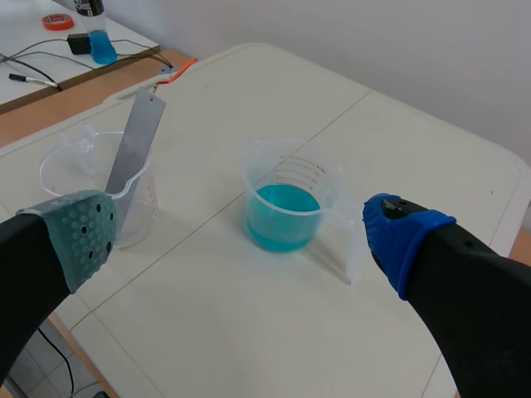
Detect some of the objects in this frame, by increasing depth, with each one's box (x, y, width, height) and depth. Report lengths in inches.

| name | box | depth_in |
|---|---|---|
| clear plastic measuring cup | [39, 125, 119, 122] | 12.6 |
| clear plastic measuring cup | [242, 138, 124, 142] | 13.8 |
| plastic bottle | [74, 0, 43, 65] | 36.6 |
| black power adapter | [67, 33, 24, 22] | 37.0 |

